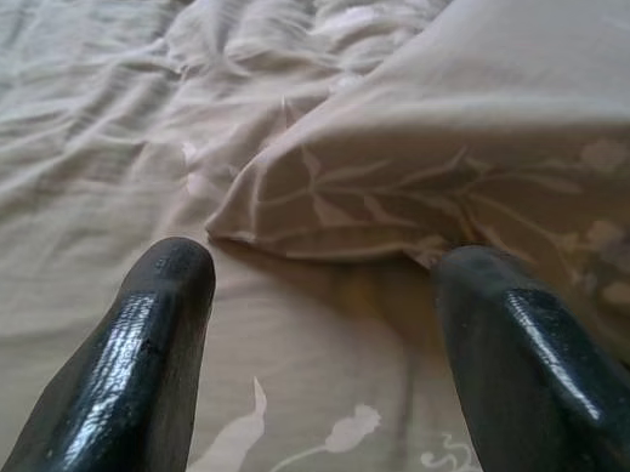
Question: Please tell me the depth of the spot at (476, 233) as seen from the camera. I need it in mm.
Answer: 264mm.

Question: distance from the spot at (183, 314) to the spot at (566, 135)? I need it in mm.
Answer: 201mm.

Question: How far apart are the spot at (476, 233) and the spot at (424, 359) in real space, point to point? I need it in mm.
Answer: 74mm.

